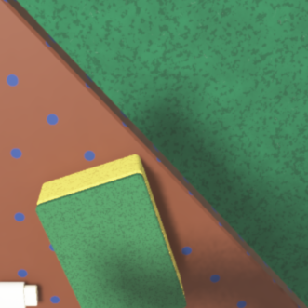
Relative to the camera, the plug @ (13, 295) sits at a depth of 33.6 centimetres.
The camera sees the sponge @ (112, 244) at a depth of 29.8 centimetres.
The distance from the plug @ (13, 295) to the sponge @ (112, 244) is 10.1 centimetres.
In this photo, of the point at (162, 214) and the point at (218, 146), the more distant one is the point at (218, 146).
Between the point at (138, 50) and the point at (218, 245), the distance is 73.3 centimetres.
The point at (120, 180) lies at roughly 28.2 centimetres from the camera.
The direct distance between the point at (120, 180) and the point at (218, 146) works out to 85.7 centimetres.
